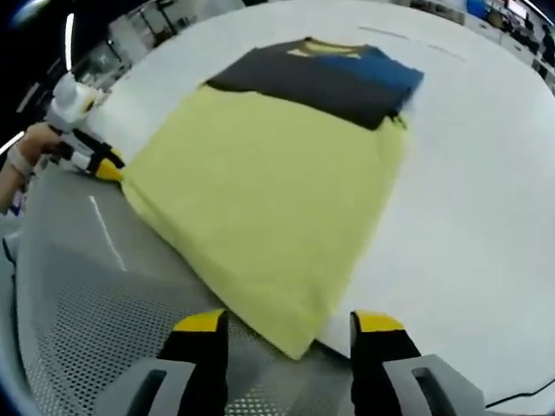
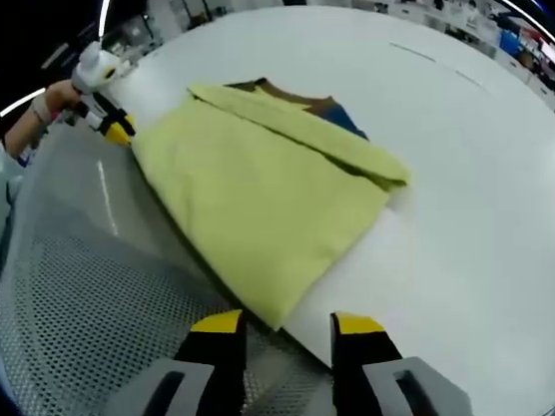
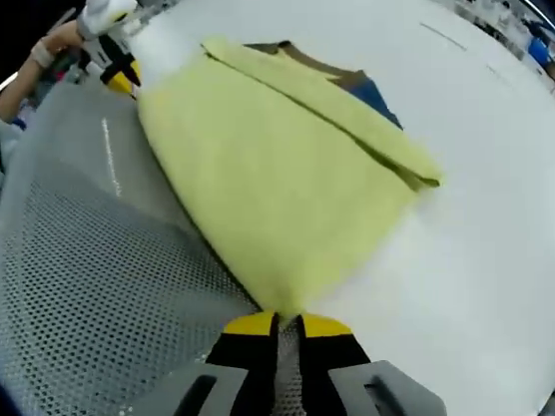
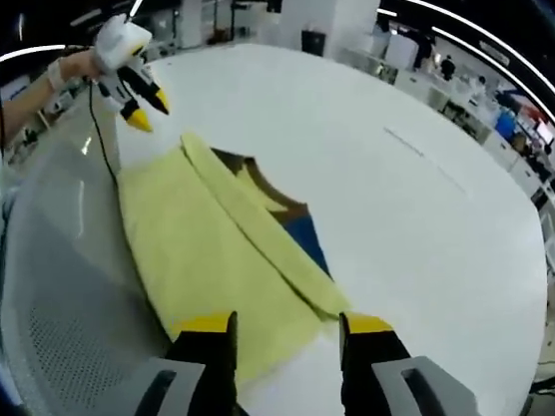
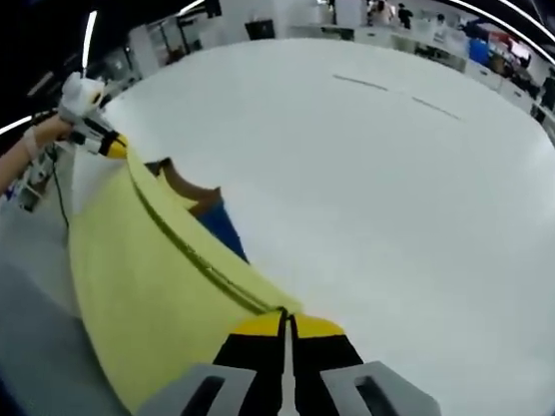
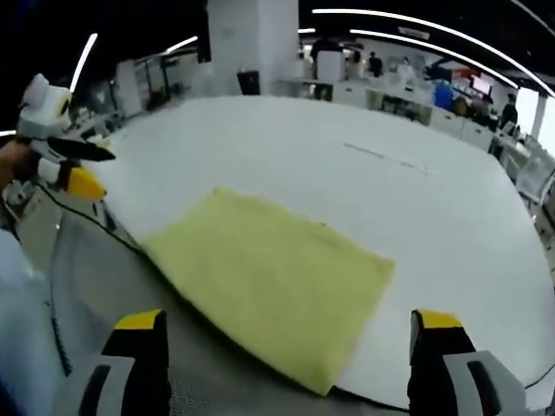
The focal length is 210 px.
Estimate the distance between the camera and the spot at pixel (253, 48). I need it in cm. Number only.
226.8
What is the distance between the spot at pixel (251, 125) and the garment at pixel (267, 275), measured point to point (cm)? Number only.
68.4
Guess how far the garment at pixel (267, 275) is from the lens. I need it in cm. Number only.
27.0
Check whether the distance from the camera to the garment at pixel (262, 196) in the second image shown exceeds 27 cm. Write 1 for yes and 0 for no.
0
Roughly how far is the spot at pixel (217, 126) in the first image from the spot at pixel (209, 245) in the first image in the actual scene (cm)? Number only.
15.8
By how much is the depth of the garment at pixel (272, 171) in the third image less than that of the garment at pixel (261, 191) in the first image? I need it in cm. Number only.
2.6
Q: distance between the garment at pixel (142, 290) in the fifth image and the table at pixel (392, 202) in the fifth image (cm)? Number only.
23.8
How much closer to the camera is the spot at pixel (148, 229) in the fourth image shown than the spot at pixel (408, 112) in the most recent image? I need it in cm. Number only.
289.1
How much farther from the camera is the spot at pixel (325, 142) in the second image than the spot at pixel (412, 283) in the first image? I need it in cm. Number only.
6.7
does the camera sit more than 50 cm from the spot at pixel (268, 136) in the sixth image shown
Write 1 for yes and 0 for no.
1
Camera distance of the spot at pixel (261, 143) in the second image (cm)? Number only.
21.0
